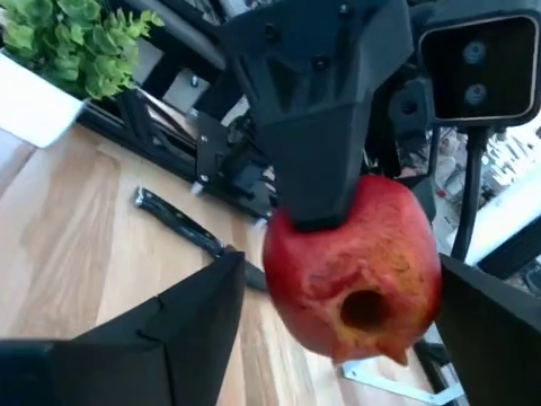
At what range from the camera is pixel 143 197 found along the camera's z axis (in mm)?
386

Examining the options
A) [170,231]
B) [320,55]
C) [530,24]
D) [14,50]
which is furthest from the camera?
[170,231]

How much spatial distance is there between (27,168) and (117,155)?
0.350 feet

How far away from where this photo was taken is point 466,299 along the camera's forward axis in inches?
3.16

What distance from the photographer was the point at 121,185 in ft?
1.303

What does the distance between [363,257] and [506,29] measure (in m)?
0.118

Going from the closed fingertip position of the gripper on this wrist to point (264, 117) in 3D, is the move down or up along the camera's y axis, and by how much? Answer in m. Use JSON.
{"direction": "up", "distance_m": 0.042}

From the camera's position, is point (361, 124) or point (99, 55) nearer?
point (361, 124)

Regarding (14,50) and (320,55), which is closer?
(320,55)

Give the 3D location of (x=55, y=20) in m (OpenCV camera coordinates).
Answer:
(-0.164, -0.140, 0.296)

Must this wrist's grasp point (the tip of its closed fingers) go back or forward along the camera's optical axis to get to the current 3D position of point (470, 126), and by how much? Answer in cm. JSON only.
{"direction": "forward", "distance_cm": 5.5}

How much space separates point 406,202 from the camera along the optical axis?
0.289 ft

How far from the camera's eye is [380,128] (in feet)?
0.510

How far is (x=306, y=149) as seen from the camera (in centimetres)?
8.9

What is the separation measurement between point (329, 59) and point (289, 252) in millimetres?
56

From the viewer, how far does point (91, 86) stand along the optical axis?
1.076ft

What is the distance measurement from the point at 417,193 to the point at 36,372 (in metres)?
0.136

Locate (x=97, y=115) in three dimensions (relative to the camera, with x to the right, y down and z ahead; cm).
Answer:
(-19.1, -9.7, 42.4)

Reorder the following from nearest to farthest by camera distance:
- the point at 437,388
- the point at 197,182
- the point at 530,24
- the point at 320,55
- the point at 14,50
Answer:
the point at 320,55, the point at 530,24, the point at 14,50, the point at 197,182, the point at 437,388

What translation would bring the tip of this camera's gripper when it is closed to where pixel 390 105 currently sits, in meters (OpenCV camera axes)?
(0.030, -0.060, 0.042)

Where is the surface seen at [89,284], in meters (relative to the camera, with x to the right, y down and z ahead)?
(-0.136, 0.062, 0.290)

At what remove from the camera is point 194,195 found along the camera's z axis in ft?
1.557

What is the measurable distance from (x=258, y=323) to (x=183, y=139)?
0.901 ft

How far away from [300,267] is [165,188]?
0.383 m

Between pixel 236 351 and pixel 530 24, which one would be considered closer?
pixel 530 24

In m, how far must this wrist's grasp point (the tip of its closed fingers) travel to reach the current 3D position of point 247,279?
0.310

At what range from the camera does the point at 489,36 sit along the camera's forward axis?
13.8 centimetres
